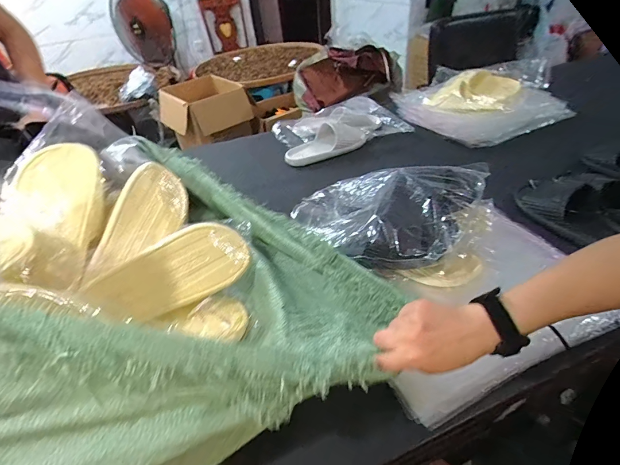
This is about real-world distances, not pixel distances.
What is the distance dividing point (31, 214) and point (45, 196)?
3.5 cm

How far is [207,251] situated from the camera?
1.763 feet

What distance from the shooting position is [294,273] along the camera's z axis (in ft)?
1.96

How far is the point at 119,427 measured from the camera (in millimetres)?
305

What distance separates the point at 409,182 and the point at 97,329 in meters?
0.50

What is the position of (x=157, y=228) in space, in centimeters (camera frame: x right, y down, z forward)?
(-24.2, -0.7, 54.5)

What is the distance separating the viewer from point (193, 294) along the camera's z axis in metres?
0.52

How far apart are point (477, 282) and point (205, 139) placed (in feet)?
7.08

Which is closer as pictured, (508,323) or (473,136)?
(508,323)

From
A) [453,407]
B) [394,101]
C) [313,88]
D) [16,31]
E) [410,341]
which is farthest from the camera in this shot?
[313,88]

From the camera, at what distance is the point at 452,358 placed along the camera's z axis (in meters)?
0.34

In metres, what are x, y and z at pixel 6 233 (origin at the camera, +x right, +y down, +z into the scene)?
(-0.390, 0.001, 0.441)

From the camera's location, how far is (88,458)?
0.956ft

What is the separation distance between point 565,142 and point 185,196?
106.0 cm

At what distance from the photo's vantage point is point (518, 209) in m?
0.70

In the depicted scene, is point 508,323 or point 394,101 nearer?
point 508,323

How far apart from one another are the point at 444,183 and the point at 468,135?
465mm

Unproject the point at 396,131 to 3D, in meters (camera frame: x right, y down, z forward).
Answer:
(0.267, -0.313, 1.060)

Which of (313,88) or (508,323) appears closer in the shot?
(508,323)

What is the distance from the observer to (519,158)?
969 millimetres

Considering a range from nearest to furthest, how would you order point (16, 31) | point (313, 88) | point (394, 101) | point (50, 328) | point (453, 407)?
point (50, 328)
point (453, 407)
point (16, 31)
point (394, 101)
point (313, 88)

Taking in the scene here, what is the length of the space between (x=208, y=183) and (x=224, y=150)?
32.3 centimetres

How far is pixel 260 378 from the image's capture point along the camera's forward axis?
0.30 m
